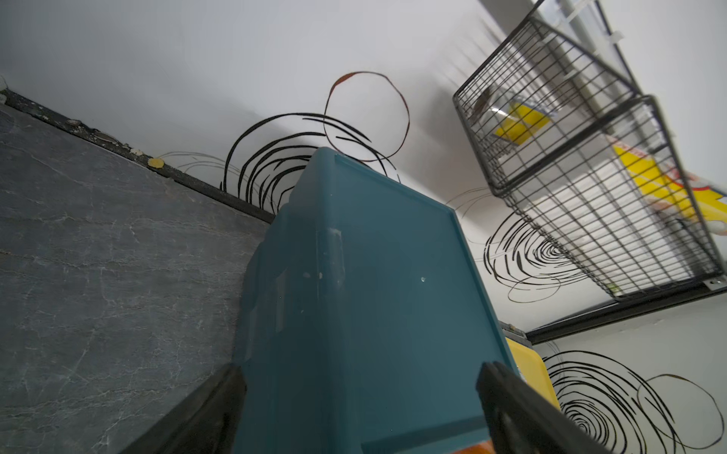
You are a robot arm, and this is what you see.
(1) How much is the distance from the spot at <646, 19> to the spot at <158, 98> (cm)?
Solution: 55.2 cm
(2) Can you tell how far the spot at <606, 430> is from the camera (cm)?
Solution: 59.8 cm
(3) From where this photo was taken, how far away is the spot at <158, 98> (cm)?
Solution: 32.6 cm
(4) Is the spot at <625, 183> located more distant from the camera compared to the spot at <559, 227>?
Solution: no
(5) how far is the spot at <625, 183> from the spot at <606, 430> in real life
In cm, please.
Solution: 75.1 cm
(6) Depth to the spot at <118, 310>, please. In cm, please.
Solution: 25.8 cm
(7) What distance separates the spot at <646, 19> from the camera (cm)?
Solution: 25.3 cm
